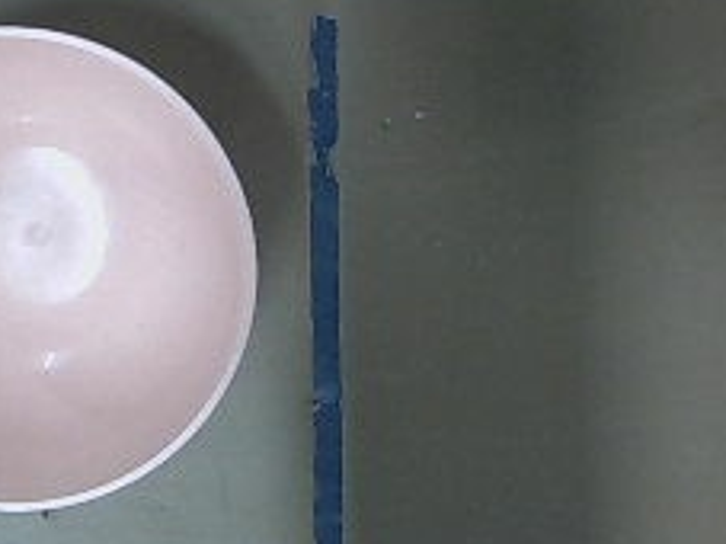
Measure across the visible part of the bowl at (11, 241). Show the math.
Physical size ~ 15.3 cm
Edge pixels: (11, 30), (11, 510)
Size in the image = 510 - 30 = 480 px
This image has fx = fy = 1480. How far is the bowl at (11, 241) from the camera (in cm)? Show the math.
Distance = focal length * physical size / size in the image = 1480 * 15.3 / 480 = 47.2 cm
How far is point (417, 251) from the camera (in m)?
0.52
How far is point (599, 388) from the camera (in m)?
0.52
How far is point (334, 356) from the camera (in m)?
0.52
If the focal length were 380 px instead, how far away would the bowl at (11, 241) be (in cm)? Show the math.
Distance = focal length * physical size / size in the image = 380 * 15.3 / 480 = 12.1 cm
